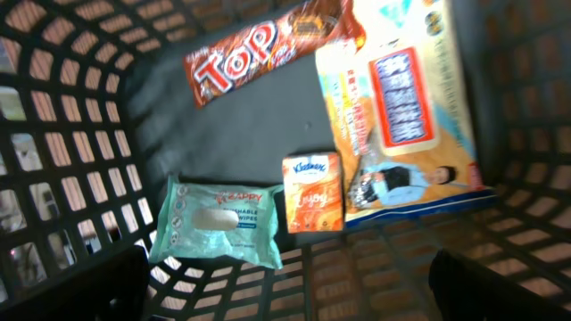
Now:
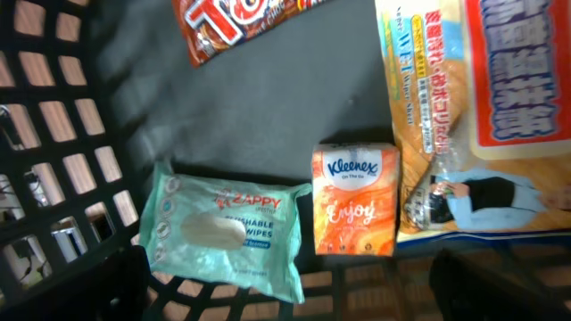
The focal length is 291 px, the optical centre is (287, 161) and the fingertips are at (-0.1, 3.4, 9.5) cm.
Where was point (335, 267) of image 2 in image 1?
[303, 245]
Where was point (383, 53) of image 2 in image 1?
[323, 94]
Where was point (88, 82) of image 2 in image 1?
[121, 120]
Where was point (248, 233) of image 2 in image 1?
[240, 219]
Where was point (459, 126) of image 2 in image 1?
[372, 136]
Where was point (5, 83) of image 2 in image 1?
[76, 119]
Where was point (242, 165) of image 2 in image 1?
[232, 175]
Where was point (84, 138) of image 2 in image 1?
[119, 158]
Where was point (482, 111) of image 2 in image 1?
[383, 126]
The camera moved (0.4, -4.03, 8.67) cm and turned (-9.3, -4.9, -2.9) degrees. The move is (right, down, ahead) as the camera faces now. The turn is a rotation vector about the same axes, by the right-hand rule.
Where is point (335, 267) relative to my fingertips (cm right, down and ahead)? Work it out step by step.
Same point in image 1: (303, 245)
Lens distortion: small
Without the rotation = (303, 245) rotated by (9.3, 4.9, 2.9) degrees = (324, 197)
Shift in y = 197 − 267 = -70 px
Pixels from centre = 197 − 161 = 36 px
Depth = (focal length × move down − pixels from centre × move ahead) ÷ shift = (291 × (-4.03) − 36 × 8.67) ÷ (-70) = (-1172.73 − 312.12) ÷ (-70) = -1484.85 ÷ (-70) = 21.2 cm
Right of the camera = (x − centre x) × depth ÷ focal length = (335 − 287) × 21.2 ÷ 291 = 3.5 cm
Down from the camera = (y − centre y) × depth ÷ focal length = (267 − 161) × 21.2 ÷ 291 = 7.7 cm
Offset = (right, down, depth) − fingertips = (3.5, 7.7, 21.2) − (-0.1, 3.4, 9.5) = (3.6, 4.3, 11.7) cm
Is that point where the fingertips would close? no
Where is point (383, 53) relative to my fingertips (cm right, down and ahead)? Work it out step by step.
Same point in image 1: (323, 94)
Lens distortion: small
Without the rotation = (323, 94) rotated by (9.3, 4.9, 2.9) degrees = (356, 43)
Shift in x = 356 − 383 = -27 px
Pixels from centre = 356 − 287 = 69 px
Depth = (focal length × move right − pixels from centre × move ahead) ÷ shift = (291 × 0.4 − 69 × 8.67) ÷ (-27) = (116.4 − 598.23) ÷ (-27) = -481.83 ÷ (-27) = 17.8 cm
Right of the camera = (x − centre x) × depth ÷ focal length = (383 − 287) × 17.8 ÷ 291 = 5.9 cm
Down from the camera = (y − centre y) × depth ÷ focal length = (53 − 161) × 17.8 ÷ 291 = -6.6 cm
Offset = (right, down, depth) − fingertips = (5.9, -6.6, 17.8) − (-0.1, 3.4, 9.5) = (6.0, -10.0, 8.3) cm
Is that point where the fingertips would close? no
